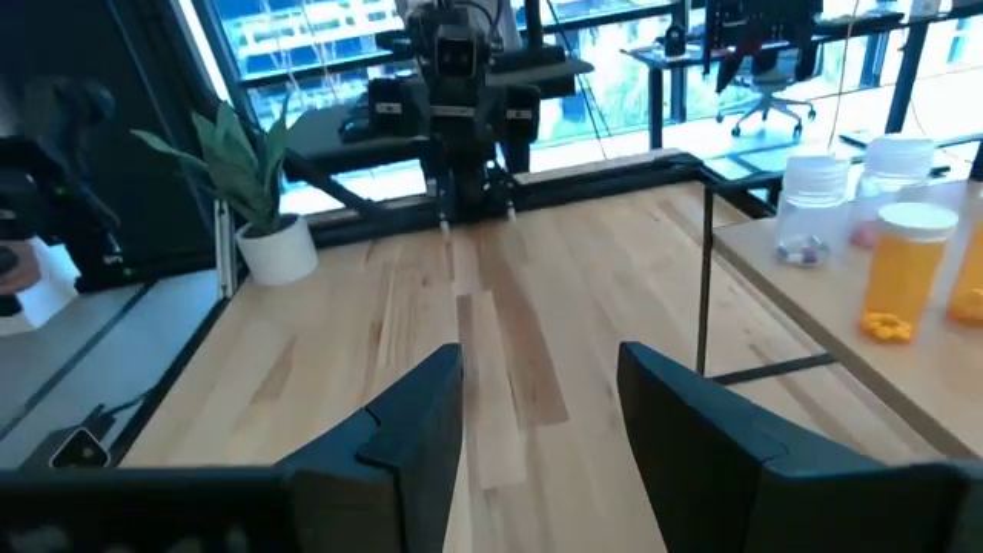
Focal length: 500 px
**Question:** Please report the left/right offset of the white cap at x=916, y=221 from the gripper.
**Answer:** 6.2 inches right.

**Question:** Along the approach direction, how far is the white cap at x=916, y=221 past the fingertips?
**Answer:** 4.0 inches.

